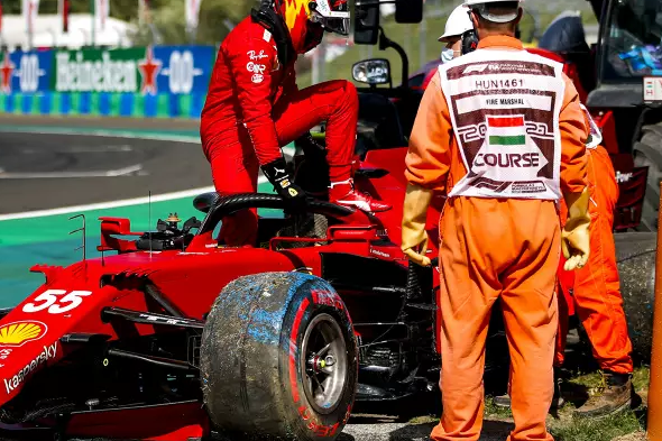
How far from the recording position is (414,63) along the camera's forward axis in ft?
109

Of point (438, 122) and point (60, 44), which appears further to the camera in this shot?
point (60, 44)

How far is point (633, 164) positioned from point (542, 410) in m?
4.41

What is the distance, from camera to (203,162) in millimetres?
22837

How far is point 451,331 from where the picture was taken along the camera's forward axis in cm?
530

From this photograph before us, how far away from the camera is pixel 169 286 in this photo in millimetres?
5884

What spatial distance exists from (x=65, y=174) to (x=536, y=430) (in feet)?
53.1

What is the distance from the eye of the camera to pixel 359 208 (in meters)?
7.08

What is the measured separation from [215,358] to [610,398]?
2.10 meters

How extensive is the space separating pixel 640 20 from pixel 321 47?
63.1 ft

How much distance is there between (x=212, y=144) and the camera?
7.57 meters

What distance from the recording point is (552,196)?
17.2 feet

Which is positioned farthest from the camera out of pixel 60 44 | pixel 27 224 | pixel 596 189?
pixel 60 44

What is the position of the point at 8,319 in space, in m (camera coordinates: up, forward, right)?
(-0.40, 5.56, -1.30)

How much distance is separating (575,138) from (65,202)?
459 inches

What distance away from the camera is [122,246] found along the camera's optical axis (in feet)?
21.2

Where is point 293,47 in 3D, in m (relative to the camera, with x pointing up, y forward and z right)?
(0.94, 7.45, -0.21)

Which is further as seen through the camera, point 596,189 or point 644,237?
point 644,237

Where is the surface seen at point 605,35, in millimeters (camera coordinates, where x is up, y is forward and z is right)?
(1483, 10920, 2199)

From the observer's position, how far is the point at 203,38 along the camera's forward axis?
51608 mm

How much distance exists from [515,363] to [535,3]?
27.5 meters

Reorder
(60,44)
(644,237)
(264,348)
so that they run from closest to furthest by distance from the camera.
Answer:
(264,348) < (644,237) < (60,44)

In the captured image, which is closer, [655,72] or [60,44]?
[655,72]
